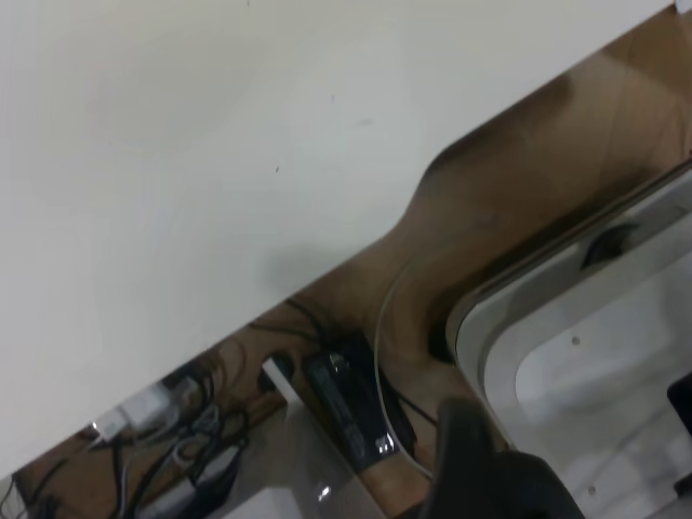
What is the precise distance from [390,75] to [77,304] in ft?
0.759

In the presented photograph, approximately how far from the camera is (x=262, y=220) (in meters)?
0.397

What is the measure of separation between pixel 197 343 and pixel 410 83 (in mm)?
200

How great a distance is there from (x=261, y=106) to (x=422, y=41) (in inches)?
4.00

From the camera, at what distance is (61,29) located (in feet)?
1.264

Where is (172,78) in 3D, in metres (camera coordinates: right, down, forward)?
(-0.106, -0.111, 0.389)

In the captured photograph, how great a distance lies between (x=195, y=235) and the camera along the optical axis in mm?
397

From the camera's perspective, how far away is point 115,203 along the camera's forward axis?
15.57 inches

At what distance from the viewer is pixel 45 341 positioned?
0.401 m

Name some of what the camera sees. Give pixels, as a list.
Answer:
- grey-white base plate [584,357]
- power strip [346,404]

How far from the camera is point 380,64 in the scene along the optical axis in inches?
15.38

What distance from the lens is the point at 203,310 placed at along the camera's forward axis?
0.400 metres

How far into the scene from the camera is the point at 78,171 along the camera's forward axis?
0.394m

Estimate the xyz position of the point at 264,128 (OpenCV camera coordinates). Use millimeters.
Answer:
(-53, -83, 393)

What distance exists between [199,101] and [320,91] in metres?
0.071
